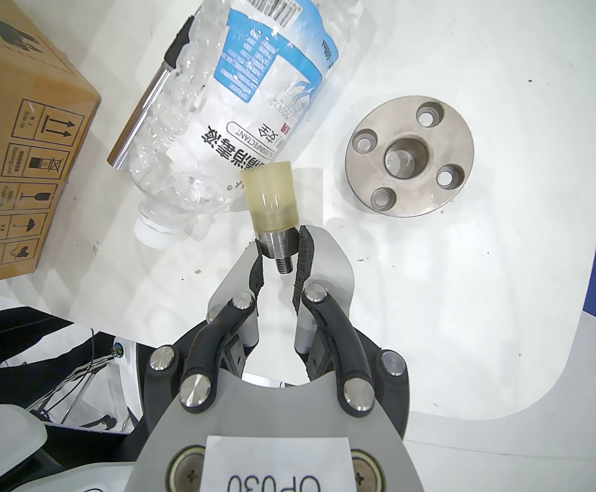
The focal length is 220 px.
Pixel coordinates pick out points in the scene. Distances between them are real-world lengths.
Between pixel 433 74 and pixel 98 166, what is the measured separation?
0.278m

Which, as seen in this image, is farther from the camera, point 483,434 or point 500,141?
point 483,434

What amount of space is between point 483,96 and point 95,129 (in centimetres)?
30.2

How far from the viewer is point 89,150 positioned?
0.671ft

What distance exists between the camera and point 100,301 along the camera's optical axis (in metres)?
0.228

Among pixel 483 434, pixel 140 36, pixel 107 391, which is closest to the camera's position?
pixel 140 36

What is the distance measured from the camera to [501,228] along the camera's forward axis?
0.388 feet

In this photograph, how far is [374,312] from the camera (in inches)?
5.72

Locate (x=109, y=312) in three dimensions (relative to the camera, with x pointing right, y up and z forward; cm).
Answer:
(-18.4, -7.5, 22.6)

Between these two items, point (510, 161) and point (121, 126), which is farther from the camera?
point (121, 126)

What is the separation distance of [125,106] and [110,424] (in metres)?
1.806

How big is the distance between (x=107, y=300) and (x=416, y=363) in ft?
0.932

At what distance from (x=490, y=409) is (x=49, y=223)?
0.430 m

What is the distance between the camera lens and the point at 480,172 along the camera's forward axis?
0.384 feet

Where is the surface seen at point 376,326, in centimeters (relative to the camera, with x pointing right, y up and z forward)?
(6.0, -5.8, 14.6)

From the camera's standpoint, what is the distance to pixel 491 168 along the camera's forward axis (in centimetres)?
11.5

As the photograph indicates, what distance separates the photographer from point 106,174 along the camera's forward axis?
0.202 metres

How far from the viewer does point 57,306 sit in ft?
0.832

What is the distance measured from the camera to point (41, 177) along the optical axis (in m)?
0.195

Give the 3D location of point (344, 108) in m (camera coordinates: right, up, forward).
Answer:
(0.036, 0.082, 0.134)

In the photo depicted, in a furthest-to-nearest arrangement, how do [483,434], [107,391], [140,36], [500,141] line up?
[107,391], [483,434], [140,36], [500,141]

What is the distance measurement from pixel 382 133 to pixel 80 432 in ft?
2.309

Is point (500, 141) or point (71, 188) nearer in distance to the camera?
point (500, 141)
